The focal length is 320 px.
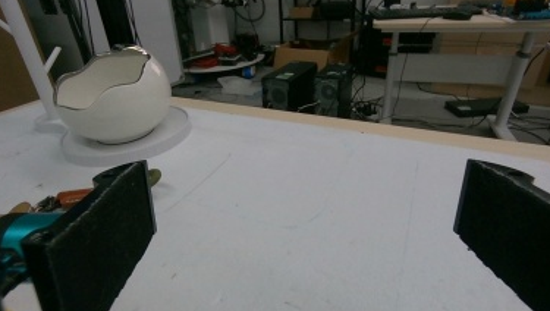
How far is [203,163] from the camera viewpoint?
368mm

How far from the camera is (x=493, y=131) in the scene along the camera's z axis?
1790 millimetres

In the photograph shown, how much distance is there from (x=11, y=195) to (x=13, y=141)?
16.9 centimetres

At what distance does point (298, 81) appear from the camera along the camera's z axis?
1.727 m

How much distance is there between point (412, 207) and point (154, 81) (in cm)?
30.8

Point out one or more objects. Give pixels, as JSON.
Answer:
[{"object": "fob", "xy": [69, 200]}]

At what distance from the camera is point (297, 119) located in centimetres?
47.6

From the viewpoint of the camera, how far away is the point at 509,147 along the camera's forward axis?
375 millimetres

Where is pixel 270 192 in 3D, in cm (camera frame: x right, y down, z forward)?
(-0.4, 3.6, 31.1)

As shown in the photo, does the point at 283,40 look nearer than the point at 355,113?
No

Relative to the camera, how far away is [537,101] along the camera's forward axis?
1.974 m

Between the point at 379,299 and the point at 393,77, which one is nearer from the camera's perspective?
the point at 379,299

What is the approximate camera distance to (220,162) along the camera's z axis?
0.368m

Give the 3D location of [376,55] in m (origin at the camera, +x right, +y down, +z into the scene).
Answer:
(0.821, -0.816, 2.608)

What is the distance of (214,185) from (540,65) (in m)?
2.308

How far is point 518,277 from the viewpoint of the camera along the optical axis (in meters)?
0.072

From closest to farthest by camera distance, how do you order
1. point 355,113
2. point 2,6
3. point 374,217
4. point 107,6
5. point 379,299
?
point 379,299 < point 374,217 < point 2,6 < point 107,6 < point 355,113

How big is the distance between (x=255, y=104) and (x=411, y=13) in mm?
1285
